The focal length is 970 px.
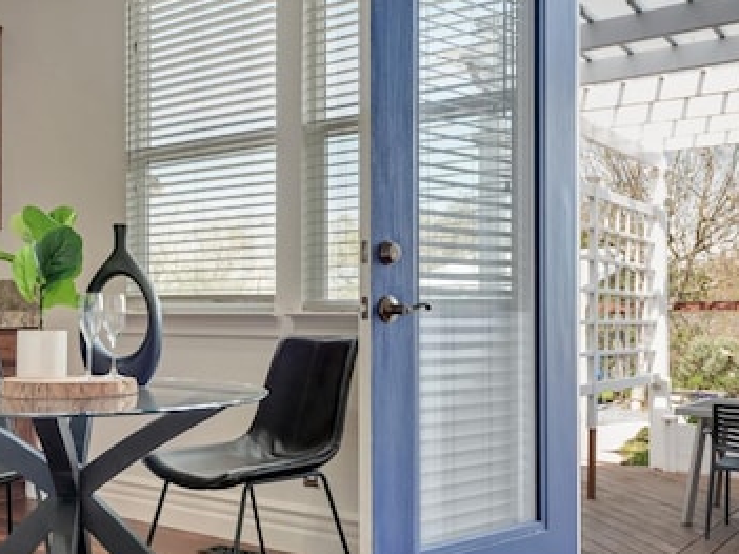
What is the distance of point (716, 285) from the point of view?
7675 millimetres

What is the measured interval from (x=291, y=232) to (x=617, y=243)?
384cm

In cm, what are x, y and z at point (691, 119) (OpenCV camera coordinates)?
(241, -118, 777)

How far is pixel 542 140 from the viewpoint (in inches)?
119

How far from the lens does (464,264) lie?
284 centimetres

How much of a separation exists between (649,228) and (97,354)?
18.7 feet

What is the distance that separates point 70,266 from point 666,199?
620cm

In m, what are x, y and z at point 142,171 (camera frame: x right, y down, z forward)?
(-1.01, -0.47, 4.29)

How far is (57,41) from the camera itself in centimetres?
464

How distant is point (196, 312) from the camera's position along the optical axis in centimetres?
403

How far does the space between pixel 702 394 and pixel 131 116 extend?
4844 millimetres

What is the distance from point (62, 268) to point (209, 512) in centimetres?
163

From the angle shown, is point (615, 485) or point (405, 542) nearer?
point (405, 542)

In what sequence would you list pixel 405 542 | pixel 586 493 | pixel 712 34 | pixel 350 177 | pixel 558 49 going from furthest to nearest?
pixel 712 34 > pixel 586 493 > pixel 350 177 > pixel 558 49 > pixel 405 542

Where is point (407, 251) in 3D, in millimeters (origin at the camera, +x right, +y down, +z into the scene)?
(97, -66, 2620)

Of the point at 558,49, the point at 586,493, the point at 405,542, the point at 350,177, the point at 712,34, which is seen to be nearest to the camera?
the point at 405,542

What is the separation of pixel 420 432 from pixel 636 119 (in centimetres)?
584

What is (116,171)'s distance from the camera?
4376mm

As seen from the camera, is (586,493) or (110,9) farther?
(586,493)

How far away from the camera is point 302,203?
3778 millimetres

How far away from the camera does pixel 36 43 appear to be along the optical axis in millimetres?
4740

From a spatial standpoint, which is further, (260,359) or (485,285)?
(260,359)

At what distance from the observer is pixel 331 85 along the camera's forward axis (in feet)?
12.3
